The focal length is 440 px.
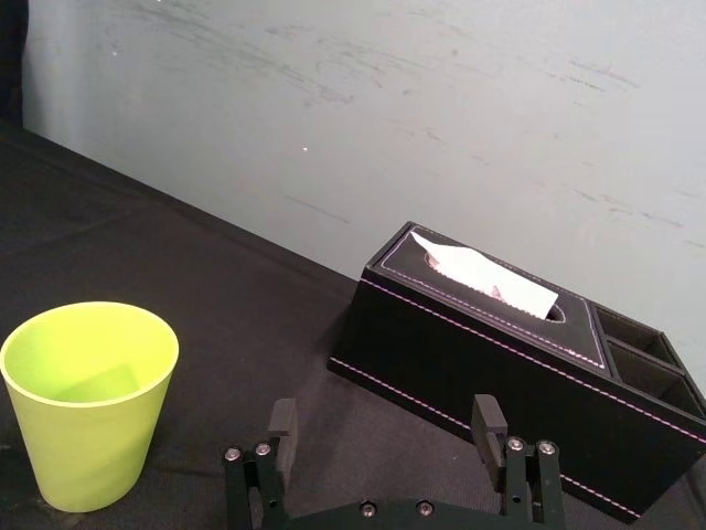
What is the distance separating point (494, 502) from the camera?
0.280 meters

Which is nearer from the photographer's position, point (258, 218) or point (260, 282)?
point (260, 282)

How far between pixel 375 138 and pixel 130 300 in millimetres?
461

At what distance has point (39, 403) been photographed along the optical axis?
0.499ft

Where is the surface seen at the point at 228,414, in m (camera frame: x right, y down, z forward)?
(-0.082, 0.091, 0.275)

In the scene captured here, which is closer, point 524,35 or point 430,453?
point 430,453

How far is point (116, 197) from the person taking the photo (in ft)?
1.534

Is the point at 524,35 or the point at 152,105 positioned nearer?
the point at 524,35

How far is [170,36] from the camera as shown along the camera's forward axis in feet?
2.403

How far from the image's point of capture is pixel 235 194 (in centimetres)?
79.8

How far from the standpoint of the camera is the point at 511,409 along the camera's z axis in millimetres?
298

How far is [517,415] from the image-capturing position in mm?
298

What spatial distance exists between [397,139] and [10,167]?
0.487 metres

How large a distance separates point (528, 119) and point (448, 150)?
11.7cm

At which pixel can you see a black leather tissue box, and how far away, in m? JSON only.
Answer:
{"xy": [520, 359], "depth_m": 0.282}

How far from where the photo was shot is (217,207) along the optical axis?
82.1cm

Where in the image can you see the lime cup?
[88, 403]

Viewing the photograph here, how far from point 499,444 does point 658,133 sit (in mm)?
579

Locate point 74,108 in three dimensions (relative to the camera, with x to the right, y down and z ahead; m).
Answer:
(-0.559, -0.323, 0.850)
